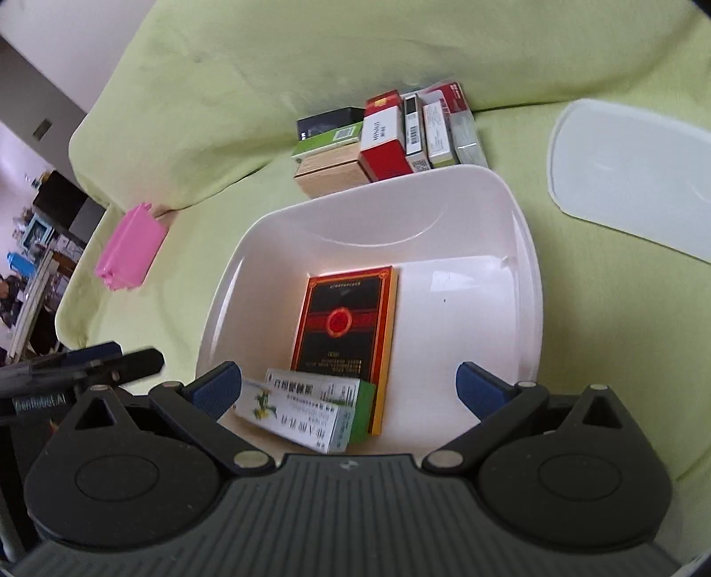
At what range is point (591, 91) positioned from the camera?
313 millimetres

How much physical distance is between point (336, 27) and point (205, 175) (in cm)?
53.0

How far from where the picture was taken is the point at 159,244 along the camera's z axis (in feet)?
2.813

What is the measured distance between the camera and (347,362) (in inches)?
12.71

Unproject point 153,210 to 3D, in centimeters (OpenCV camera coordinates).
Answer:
(-64.4, -24.8, 94.9)

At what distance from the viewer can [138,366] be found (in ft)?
0.561

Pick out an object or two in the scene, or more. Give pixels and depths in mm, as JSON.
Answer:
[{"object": "white-and-green box", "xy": [307, 408], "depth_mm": 257}, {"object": "black-and-red box", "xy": [347, 328], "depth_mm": 341}, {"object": "pink box", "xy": [131, 247], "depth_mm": 775}, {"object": "white plastic tub", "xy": [525, 248], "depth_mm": 185}]

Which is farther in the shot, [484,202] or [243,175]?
[243,175]

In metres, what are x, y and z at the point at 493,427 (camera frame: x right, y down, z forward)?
(0.034, 0.033, 0.068)

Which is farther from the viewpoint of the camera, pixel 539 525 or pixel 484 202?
pixel 484 202

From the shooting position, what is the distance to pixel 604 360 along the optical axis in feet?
0.685

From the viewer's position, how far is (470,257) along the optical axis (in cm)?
31.5

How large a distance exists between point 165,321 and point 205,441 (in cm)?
66.5

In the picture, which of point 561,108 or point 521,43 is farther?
point 561,108

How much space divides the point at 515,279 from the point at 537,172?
15.4 centimetres

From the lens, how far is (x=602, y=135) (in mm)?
293

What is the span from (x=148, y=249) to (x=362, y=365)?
0.796m

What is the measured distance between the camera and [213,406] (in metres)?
0.103
